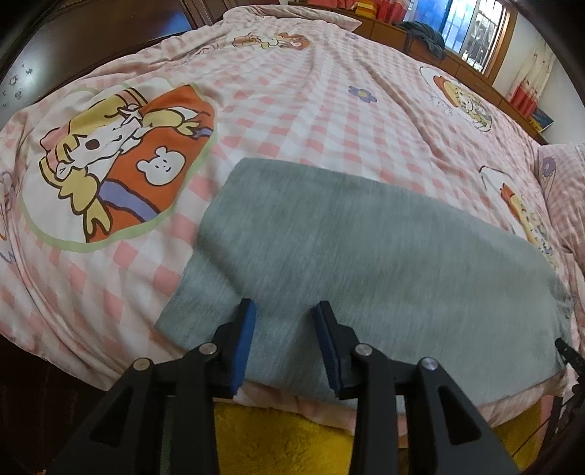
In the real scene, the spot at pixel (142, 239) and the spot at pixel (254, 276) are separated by 3 in, point to point.
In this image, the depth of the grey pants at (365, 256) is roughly 5 in.
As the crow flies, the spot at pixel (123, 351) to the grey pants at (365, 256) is 7 in.
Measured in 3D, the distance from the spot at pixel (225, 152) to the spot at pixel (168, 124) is 4 in.
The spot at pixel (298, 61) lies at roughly 14 in from the camera.
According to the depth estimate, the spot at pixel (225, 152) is 6 in from the camera.
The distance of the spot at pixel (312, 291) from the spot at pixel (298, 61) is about 19 in.
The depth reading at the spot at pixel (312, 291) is 5 in.
